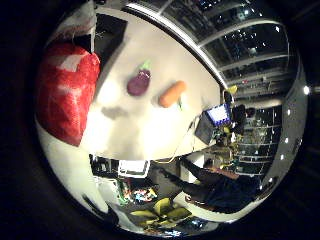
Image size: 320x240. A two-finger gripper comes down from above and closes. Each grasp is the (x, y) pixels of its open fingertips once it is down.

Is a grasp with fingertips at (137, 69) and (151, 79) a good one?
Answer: Yes

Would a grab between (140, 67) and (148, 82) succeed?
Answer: No

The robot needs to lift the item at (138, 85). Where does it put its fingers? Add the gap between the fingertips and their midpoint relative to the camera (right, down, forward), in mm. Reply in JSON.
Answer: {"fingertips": [[134, 74], [150, 84]], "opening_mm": 89, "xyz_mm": [-130, -99, 335]}

